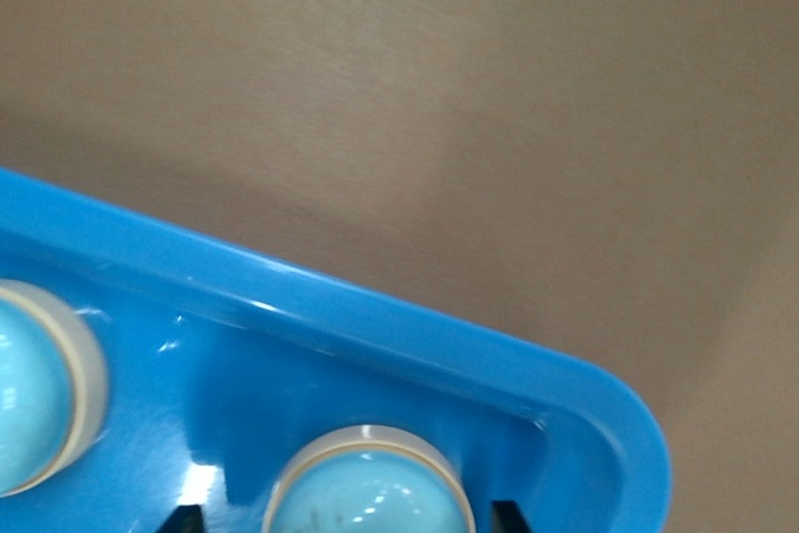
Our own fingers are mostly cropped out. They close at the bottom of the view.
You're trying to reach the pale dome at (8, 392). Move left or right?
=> Left
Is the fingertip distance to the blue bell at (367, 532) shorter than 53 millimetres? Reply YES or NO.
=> YES
